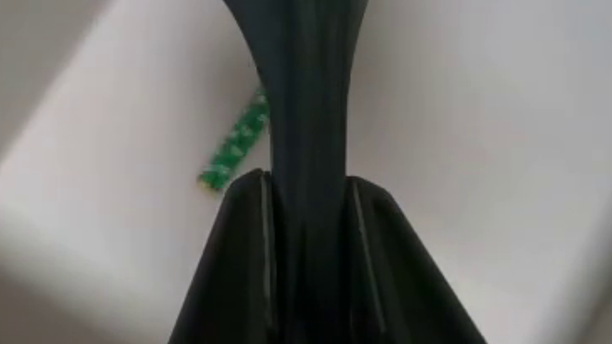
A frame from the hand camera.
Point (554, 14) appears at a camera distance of 33.2 cm.
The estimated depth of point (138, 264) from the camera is 29.6 cm.
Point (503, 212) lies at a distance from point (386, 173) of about 7.6 cm.
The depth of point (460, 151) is 32.1 cm.
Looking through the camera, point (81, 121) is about 29.2 cm away.
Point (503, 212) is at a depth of 32.8 cm.
